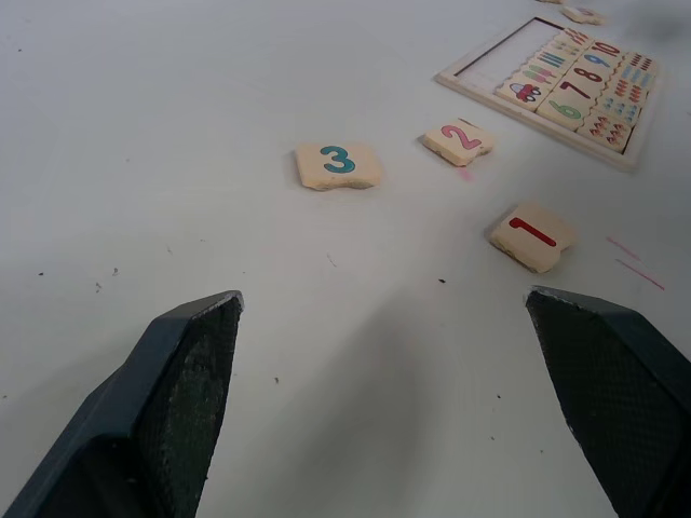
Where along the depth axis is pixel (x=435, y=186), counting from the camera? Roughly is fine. It's roughly 8 inches from the lens.
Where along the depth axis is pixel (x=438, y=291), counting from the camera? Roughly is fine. It's roughly 6 inches from the lens.
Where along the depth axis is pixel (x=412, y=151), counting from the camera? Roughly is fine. It's roughly 8 inches from the lens.
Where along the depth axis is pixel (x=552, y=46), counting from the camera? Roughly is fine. It's roughly 13 inches from the lens.
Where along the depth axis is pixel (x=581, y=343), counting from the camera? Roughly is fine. It's roughly 3 inches from the lens.
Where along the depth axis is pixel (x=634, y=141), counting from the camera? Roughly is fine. It's roughly 10 inches from the lens.
